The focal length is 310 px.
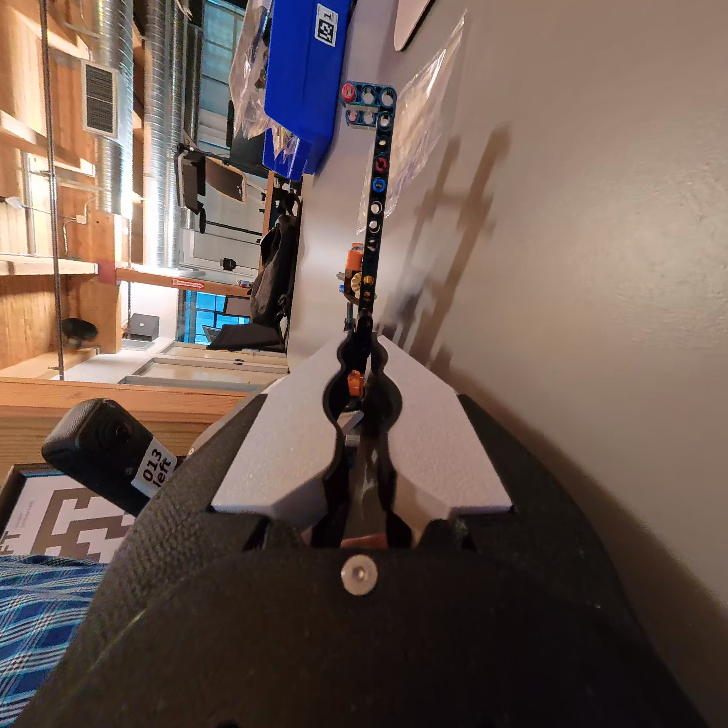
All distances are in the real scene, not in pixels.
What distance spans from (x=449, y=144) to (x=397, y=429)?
0.500 feet

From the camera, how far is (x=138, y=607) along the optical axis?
49 mm

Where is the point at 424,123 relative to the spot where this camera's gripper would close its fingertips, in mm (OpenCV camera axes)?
(35, -127, 28)

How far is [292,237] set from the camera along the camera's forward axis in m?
0.857

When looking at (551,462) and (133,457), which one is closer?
(551,462)

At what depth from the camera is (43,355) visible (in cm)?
399.2

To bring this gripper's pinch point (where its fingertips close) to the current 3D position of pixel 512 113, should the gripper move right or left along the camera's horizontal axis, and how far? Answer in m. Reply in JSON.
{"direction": "right", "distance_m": 0.056}

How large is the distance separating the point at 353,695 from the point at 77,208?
19.974ft

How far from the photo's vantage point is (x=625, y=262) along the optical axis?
75mm

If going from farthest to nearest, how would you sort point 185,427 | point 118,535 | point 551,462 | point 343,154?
point 185,427 → point 118,535 → point 343,154 → point 551,462

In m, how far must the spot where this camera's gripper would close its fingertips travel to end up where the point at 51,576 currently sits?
0.314

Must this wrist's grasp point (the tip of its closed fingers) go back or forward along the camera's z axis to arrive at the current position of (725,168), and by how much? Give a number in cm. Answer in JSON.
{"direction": "back", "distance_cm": 9.2}

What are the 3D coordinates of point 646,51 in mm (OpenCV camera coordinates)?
(69, -77, 75)

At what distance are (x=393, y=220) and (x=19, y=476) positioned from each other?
768mm

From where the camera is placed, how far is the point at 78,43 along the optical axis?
11.585 ft

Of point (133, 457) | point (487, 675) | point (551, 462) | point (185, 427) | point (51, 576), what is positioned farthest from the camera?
point (185, 427)

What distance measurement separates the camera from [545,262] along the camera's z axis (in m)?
0.096

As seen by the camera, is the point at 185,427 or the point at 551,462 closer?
the point at 551,462

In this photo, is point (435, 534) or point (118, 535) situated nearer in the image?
point (435, 534)

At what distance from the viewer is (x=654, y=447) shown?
0.066 meters

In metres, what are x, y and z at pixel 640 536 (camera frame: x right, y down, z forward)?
(0.061, 0.038, 0.067)

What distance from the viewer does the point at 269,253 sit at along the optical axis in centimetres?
92.0

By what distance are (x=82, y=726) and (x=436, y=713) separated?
0.042 metres

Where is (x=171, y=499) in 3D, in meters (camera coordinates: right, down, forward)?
(-0.041, 0.029, 0.064)

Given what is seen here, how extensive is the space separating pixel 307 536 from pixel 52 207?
4734 millimetres

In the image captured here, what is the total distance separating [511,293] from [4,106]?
5.351 m

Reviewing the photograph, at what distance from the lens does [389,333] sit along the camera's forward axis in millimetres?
205
